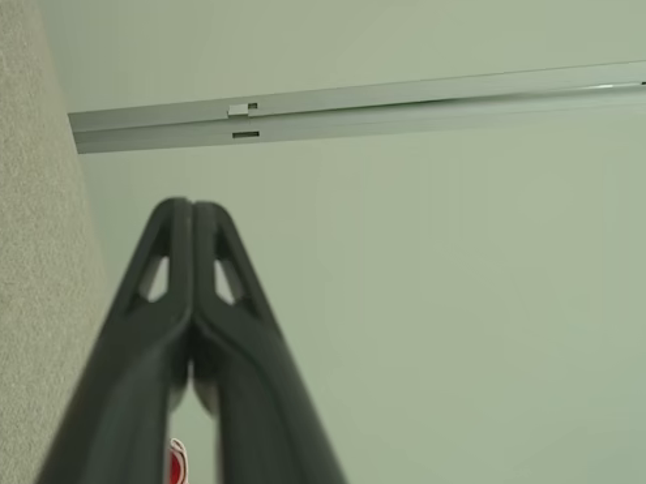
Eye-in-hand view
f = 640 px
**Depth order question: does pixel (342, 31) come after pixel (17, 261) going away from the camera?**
Yes

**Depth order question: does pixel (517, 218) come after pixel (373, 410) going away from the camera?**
No

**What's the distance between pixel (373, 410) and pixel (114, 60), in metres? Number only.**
0.73

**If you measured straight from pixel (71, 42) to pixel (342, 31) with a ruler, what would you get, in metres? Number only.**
0.31

